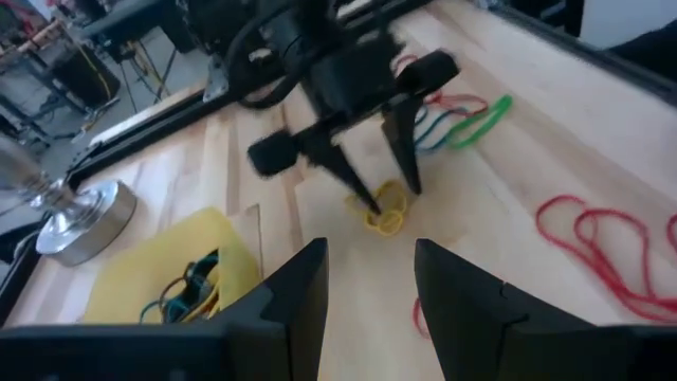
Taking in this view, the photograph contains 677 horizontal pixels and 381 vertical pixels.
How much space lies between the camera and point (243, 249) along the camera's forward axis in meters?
0.308

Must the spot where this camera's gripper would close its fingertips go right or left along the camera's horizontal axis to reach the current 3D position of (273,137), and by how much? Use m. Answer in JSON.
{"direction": "left", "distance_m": 0.063}

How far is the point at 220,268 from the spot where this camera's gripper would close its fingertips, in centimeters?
17.0

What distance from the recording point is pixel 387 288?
0.258 meters

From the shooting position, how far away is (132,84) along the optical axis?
12.162 feet

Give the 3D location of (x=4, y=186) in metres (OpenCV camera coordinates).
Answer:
(-0.393, -0.008, 0.396)

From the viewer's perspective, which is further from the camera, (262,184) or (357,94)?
(262,184)

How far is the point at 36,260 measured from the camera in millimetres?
486

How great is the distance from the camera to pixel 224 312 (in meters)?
0.062

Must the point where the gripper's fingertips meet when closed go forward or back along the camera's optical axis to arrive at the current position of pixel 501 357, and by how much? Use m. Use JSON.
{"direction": "back", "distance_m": 0.050}

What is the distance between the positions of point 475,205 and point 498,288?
216 millimetres

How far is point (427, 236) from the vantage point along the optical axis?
273 millimetres

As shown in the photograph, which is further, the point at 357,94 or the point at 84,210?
the point at 84,210

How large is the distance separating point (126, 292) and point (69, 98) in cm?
454.1

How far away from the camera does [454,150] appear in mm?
321

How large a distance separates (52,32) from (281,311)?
4726mm

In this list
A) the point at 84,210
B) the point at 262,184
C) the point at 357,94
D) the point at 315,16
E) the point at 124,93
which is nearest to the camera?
the point at 357,94

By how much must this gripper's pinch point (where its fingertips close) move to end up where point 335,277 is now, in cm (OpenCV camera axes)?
(-1.5, 5.0, 17.2)

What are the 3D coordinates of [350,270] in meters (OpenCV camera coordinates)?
(0.008, 0.063, 0.281)

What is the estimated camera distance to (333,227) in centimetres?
31.9

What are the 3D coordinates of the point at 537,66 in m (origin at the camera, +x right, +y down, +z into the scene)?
(0.203, -0.132, 0.351)

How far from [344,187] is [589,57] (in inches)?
10.66

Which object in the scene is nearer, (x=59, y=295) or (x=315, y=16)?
(x=315, y=16)

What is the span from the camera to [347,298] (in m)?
0.265

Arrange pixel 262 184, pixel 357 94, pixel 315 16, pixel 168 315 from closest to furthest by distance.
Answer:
pixel 357 94
pixel 315 16
pixel 168 315
pixel 262 184

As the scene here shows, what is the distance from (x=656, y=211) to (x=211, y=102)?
588 millimetres

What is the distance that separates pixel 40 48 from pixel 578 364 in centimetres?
477.8
